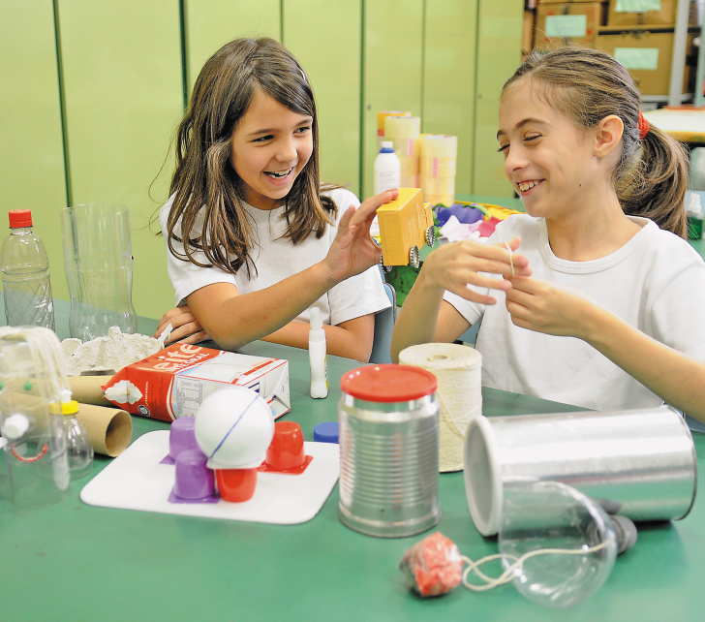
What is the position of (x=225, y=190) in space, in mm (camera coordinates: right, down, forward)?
(-282, -267, 1502)

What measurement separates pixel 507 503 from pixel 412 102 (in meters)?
3.69

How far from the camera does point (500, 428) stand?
2.36 ft

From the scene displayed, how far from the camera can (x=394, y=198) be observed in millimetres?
1150

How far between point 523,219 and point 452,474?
692mm

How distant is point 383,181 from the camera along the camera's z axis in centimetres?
231

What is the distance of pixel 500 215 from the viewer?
242 cm

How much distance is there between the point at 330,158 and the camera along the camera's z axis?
3490 mm

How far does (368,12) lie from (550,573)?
3406mm

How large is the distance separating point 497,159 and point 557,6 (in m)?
1.17

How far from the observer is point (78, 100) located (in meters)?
2.31

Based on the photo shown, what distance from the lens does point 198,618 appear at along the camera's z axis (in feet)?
2.11

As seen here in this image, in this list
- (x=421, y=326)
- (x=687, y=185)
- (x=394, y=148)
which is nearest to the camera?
(x=421, y=326)

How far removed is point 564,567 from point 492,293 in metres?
0.80

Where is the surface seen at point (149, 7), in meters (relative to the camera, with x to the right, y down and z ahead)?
(-0.74, -1.10, 2.47)

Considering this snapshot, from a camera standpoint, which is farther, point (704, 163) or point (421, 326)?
point (704, 163)

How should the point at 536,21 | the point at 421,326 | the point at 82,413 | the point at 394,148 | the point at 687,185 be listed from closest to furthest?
the point at 82,413, the point at 421,326, the point at 687,185, the point at 394,148, the point at 536,21

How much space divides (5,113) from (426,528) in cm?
198

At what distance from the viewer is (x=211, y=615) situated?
645mm

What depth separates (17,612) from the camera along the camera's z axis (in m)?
0.65

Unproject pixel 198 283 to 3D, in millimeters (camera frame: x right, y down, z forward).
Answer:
(-331, -59, 1454)

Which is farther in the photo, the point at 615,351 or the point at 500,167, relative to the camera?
the point at 500,167

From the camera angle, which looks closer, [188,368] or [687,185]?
[188,368]
